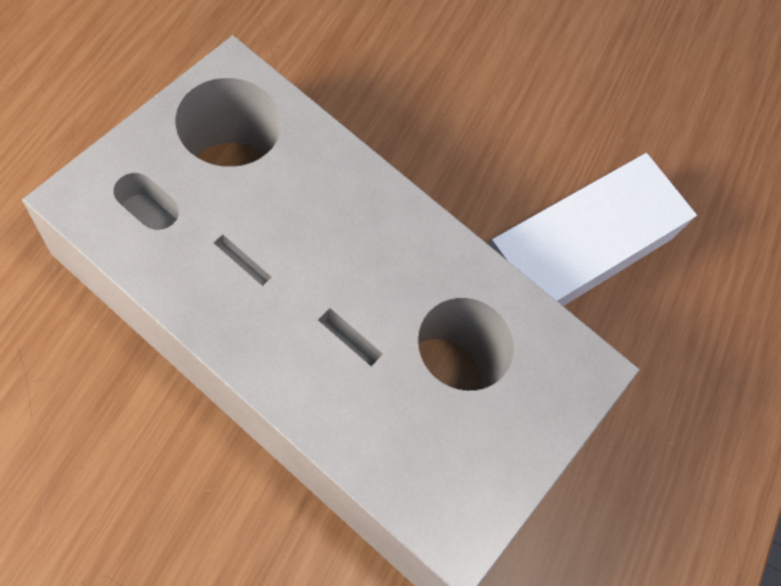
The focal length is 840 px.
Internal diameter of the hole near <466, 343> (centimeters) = 4
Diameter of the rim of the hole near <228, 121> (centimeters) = 4
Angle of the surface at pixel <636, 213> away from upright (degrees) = 90
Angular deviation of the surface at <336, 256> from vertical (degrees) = 90
